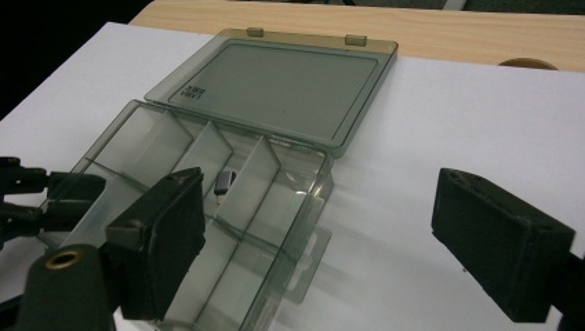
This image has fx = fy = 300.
Along the camera's viewing axis, the lid at (283, 83) is twenty-nine centimetres out.
From the lens, pixel (406, 265) is about eighteen centimetres away.
Pixel (238, 229) appears at a camera distance of twenty centimetres.
